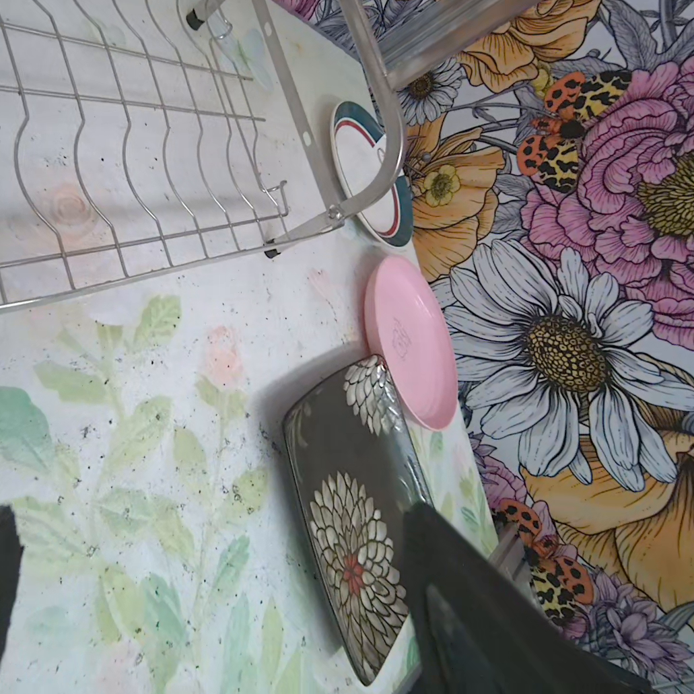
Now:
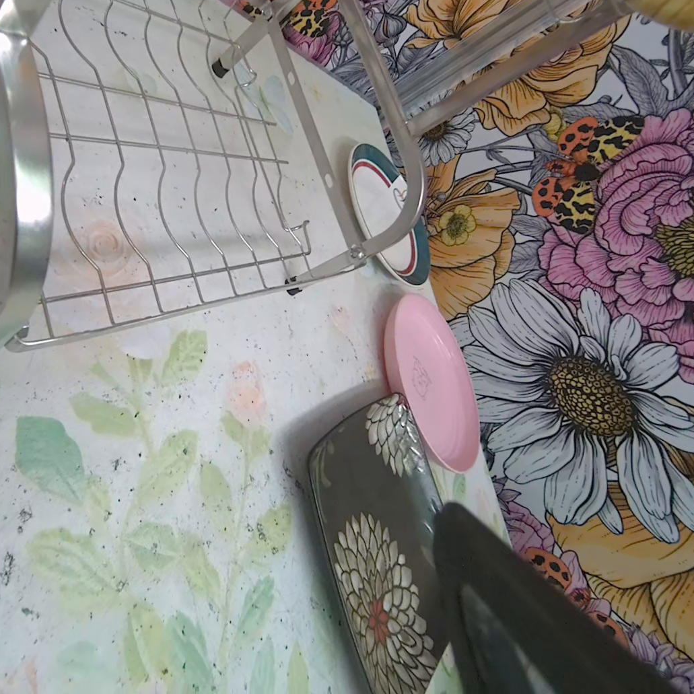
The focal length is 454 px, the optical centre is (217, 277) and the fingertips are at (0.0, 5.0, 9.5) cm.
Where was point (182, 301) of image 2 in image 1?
[150, 265]
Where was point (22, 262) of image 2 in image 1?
out of view
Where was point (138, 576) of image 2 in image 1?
[109, 541]
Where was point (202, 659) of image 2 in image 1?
[176, 617]
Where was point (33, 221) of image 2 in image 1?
out of view
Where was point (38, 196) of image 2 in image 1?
out of view
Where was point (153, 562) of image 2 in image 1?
[125, 526]
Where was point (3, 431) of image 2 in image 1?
out of view
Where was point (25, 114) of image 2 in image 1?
out of view
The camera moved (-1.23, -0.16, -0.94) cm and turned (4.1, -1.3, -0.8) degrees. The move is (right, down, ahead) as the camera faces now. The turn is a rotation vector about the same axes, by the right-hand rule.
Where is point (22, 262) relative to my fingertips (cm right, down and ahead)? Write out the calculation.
Match in image 1: out of view, so can't triangulate
Depth by eye ≈ 12.9 cm
Right of the camera = (x - centre x) · depth / focal length = (22 - 217) · 12.9 / 454 = -5.5 cm
Down from the camera = (y - centre y) · depth / focal length = (262 - 277) · 12.9 / 454 = -0.4 cm
From the fingertips = (right, down, depth) - fingertips = (-5.5, -0.4, 12.9) - (0.0, 5.0, 9.5) = (-5.5, -5.4, 3.4) cm
Between the fingers? no
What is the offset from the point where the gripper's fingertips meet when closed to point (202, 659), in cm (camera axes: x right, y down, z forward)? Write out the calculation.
Match in image 1: (176, 617)
Lens distortion: small
With the camera's turn undone = (176, 617) rotated by (-4.1, 1.3, 0.8) degrees = (179, 669)
Shift in x = 179 - 202 = -23 px
Pixels from centre = 179 - 217 = -38 px
Depth = (focal length · move right - pixels from centre · move ahead) / shift = (454 · (-1.23) - (-38) · (-0.94)) / (-23) = (-558.42 - 35.72) / (-23) = -594.14 / (-23) = 25.8 cm
Right of the camera ≈ -0.8 cm
Down from the camera ≈ 20.4 cm
From the fingertips = (right, down, depth) - fingertips = (-0.8, 20.4, 25.8) - (0.0, 5.0, 9.5) = (-0.8, 15.4, 16.3) cm
Between the fingers? no
